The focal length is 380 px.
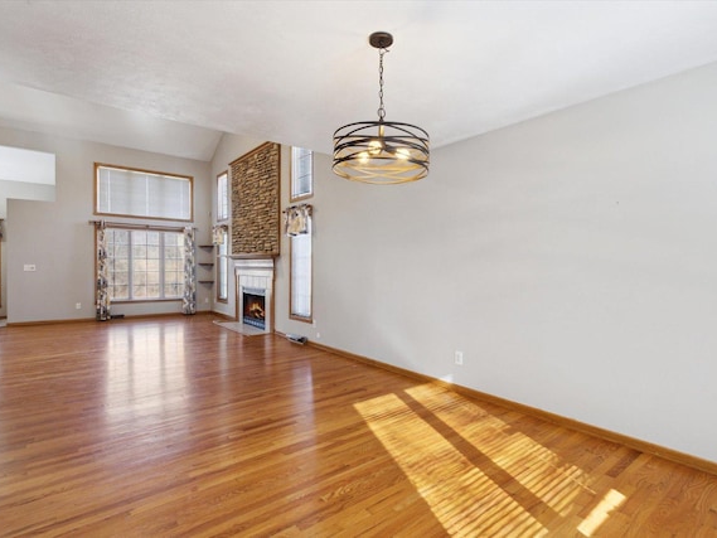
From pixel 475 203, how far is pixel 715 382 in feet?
7.39

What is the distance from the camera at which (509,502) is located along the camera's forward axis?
206 centimetres

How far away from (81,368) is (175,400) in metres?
2.01

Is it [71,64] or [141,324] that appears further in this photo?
[141,324]

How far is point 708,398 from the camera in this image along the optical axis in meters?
2.40

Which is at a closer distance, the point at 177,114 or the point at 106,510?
the point at 106,510

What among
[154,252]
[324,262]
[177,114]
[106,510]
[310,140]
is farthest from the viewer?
[154,252]

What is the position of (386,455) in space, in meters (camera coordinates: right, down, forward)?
(0.19, 1.28, 2.58)

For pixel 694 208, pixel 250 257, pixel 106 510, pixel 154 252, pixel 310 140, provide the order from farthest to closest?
pixel 154 252, pixel 250 257, pixel 310 140, pixel 694 208, pixel 106 510

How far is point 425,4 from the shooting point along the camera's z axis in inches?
75.8

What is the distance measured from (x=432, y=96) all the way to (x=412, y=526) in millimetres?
2875

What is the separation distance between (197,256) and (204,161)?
8.28 ft

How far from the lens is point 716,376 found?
2.38m

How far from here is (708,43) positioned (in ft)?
7.20

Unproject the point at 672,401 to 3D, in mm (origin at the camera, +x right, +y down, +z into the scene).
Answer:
(2161, 911, 2547)

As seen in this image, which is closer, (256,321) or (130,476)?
(130,476)

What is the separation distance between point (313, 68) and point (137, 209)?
26.9 feet

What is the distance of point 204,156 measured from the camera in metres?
9.89

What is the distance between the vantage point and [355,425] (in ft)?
10.1

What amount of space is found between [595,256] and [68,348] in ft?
23.1

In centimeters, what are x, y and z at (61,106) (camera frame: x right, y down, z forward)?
(-589, -322, 761)

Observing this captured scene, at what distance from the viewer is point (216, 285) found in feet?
33.0

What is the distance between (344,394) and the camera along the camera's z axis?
12.5 ft
